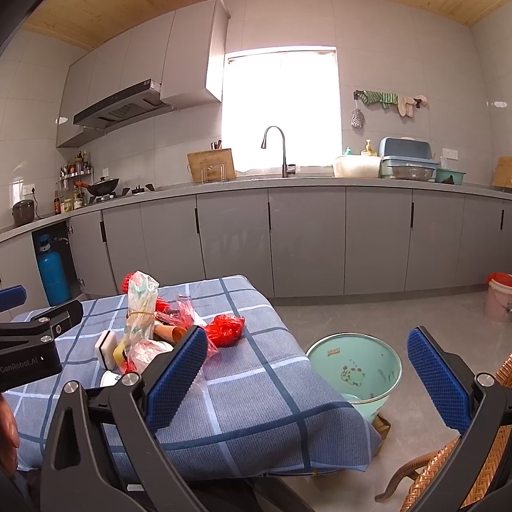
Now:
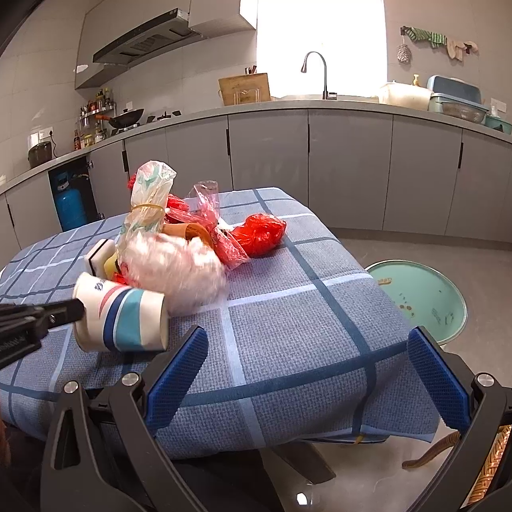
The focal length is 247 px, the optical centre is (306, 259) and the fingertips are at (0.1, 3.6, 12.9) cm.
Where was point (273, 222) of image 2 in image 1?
[234, 322]
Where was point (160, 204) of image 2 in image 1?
[151, 312]
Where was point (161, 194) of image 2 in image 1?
[151, 304]
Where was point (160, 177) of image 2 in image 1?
[148, 290]
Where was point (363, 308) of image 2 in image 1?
[297, 383]
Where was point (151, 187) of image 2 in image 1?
[143, 298]
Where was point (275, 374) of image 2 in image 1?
[239, 427]
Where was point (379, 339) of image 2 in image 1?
[306, 403]
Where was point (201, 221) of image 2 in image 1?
[182, 323]
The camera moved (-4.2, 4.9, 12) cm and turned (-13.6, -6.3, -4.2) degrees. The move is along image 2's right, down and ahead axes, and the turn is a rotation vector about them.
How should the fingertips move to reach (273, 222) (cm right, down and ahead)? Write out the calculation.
In image 1: (234, 322)
Lens distortion: too large to triangulate
Estimated depth ≈ 31.8 cm
Right of the camera = (x − centre x) × depth / focal length = (273 − 306) × 31.8 / 247 = -4.2 cm
Down from the camera = (y − centre y) × depth / focal length = (222 − 259) × 31.8 / 247 = -4.8 cm
From the fingertips = (right, down, depth) − fingertips = (-4.2, -4.8, 31.8) − (0.1, 3.6, 12.9) = (-4.3, -8.4, 18.9) cm
Between the fingers? no
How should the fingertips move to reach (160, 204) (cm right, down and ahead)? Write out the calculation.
In image 1: (151, 312)
Lens distortion: too large to triangulate
Estimated depth ≈ 25.7 cm
Right of the camera ≈ -17.7 cm
Down from the camera ≈ -6.6 cm
From the fingertips = (right, down, depth) − fingertips = (-17.7, -6.6, 25.7) − (0.1, 3.6, 12.9) = (-17.8, -10.2, 12.8) cm
Between the fingers? no
